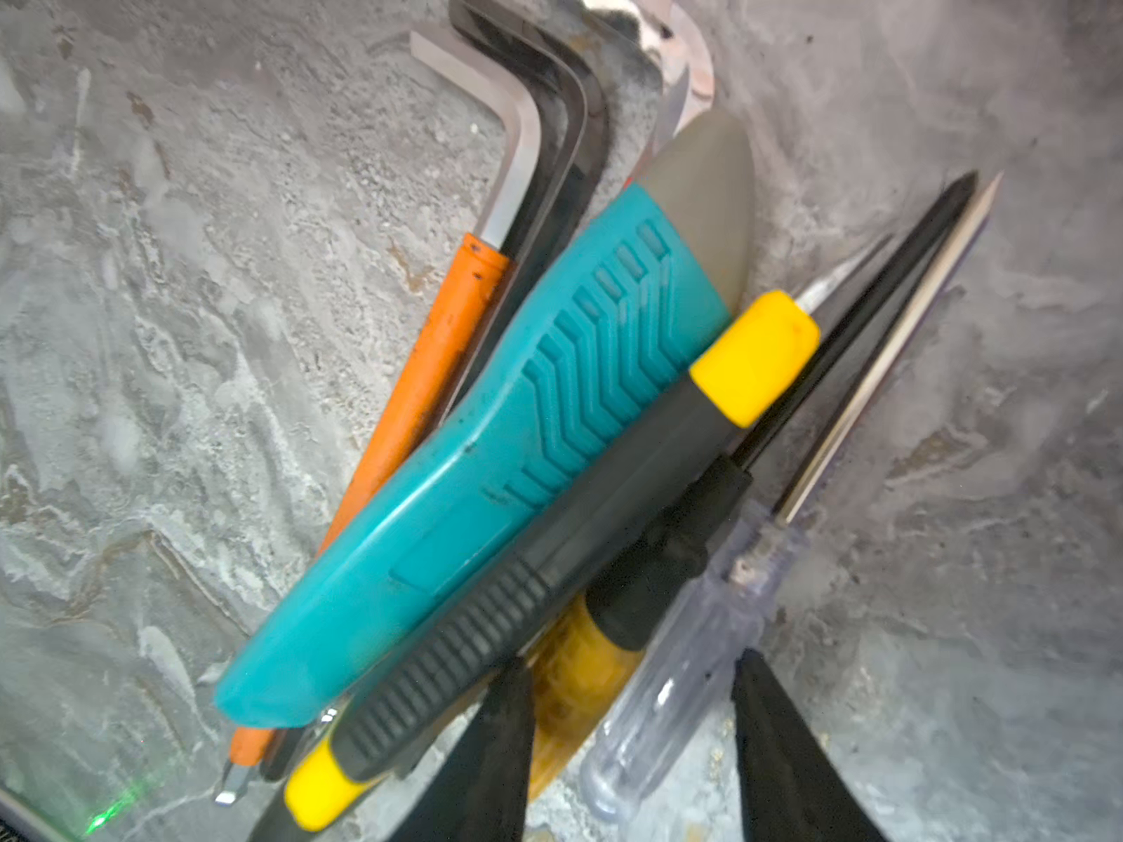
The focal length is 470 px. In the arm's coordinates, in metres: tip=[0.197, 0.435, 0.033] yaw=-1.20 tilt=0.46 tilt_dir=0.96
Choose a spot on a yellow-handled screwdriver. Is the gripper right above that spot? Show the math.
Yellow-handled screwdriver: at (575, 685)
Spot straight below the gripper: (622, 675)
Offset right in the picture ~ -0.010 m
Offset up in the picture ~ -0.003 m
Picture right, in the arm's axes = (cos(yaw), sin(yaw)) = (cos(-1.20), sin(-1.20)) = (0.362, -0.932)
Picture up, in the arm's axes = (-sin(yaw), cos(yaw)) = (0.932, 0.362)
Move = offset right * picture right + offset up * picture up = -0.010 * (0.362, -0.932) + (-0.003) * (0.932, 0.362) = (-0.006, 0.008) m
Goal = tip + move = (0.197, 0.435) + (-0.006, 0.008) = (0.191, 0.443) m
Length of the move = sqrt((-0.006)**2 + 0.008**2) = 0.010 m
Lined up (within 0.02 m)? 0.010 < 0.02, so yes
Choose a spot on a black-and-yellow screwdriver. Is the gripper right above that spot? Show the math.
Black-and-yellow screwdriver: at (568, 556)
Spot straight below the gripper: (622, 675)
Offset right in the picture ~ -0.008 m
Offset up in the picture ~ 0.027 m
Picture right, in the arm's axes = (cos(yaw), sin(yaw)) = (cos(-1.20), sin(-1.20)) = (0.362, -0.932)
Picture up, in the arm's axes = (-sin(yaw), cos(yaw)) = (0.932, 0.362)
Move = offset right * picture right + offset up * picture up = -0.008 * (0.362, -0.932) + 0.027 * (0.932, 0.362) = (0.022, 0.017) m
Goal = tip + move = (0.197, 0.435) + (0.022, 0.017) = (0.219, 0.452) m
Length of the move = sqrt(0.022**2 + 0.017**2) = 0.028 m
Lined up (within 0.02 m)? 0.028 >= 0.02, so no
